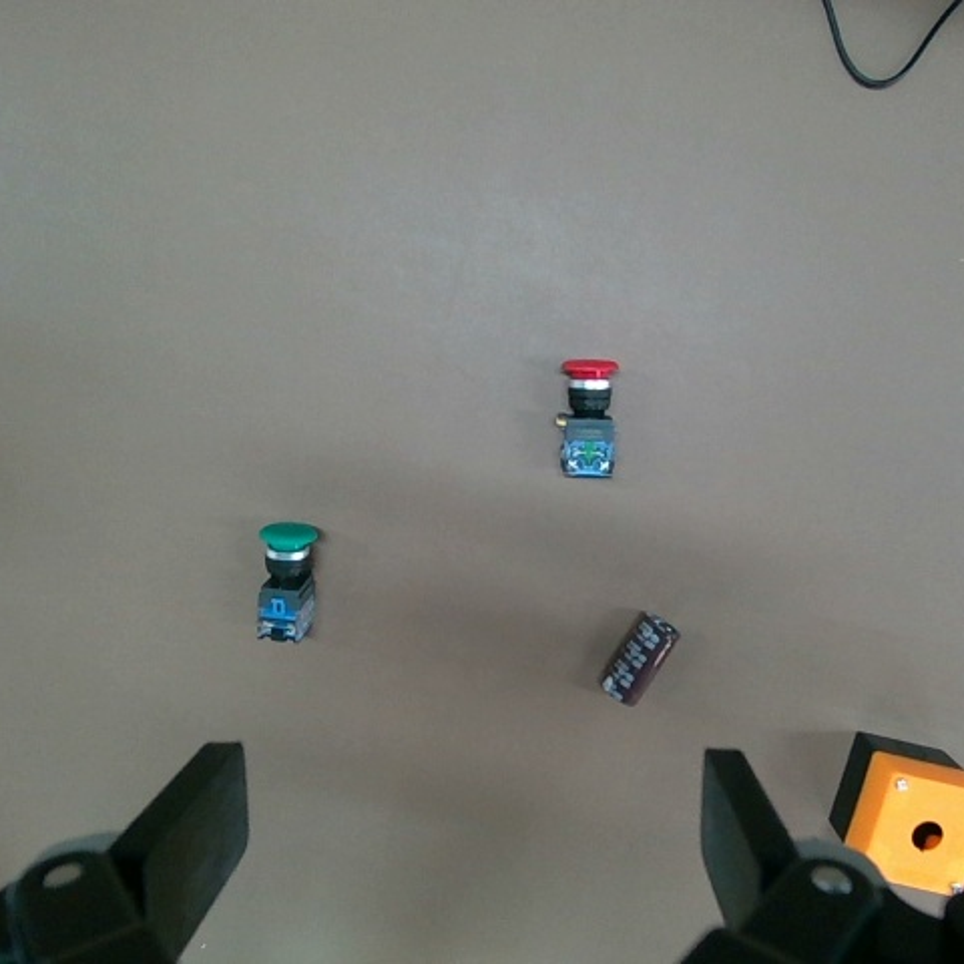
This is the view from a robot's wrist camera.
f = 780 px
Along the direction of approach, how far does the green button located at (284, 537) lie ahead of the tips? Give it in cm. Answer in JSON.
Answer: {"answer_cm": 36.6}
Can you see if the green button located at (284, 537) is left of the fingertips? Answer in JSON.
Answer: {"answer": true}
